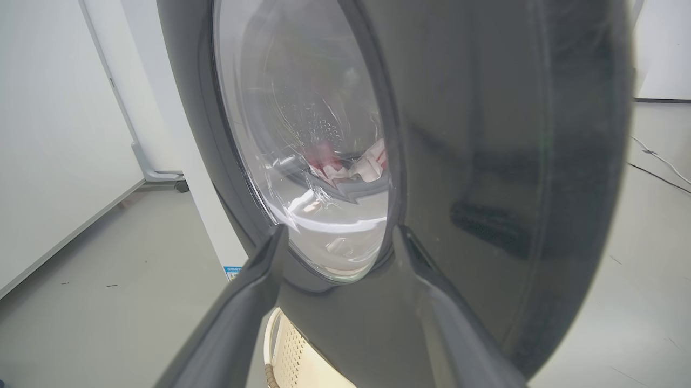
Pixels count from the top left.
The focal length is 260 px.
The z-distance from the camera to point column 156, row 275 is six hundred thirty millimetres.
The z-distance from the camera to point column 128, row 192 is one thousand thirty-five millimetres.
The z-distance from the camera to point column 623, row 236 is seven hundred eighty-six millimetres.
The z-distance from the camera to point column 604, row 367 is four hundred seventy-seven millimetres.
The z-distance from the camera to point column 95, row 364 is four hundred fifty-two millimetres.
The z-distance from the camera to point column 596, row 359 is four hundred eighty-nine millimetres.
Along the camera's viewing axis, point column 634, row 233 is seven hundred ninety-five millimetres out.
